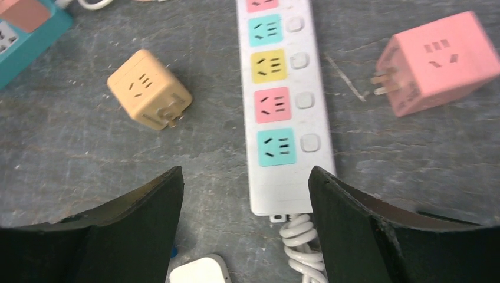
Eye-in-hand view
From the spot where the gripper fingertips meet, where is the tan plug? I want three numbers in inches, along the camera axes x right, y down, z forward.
(-3.5, -2.4, 3.8)

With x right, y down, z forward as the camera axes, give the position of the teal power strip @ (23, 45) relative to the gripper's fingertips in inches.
(-11.9, -5.8, 7.5)

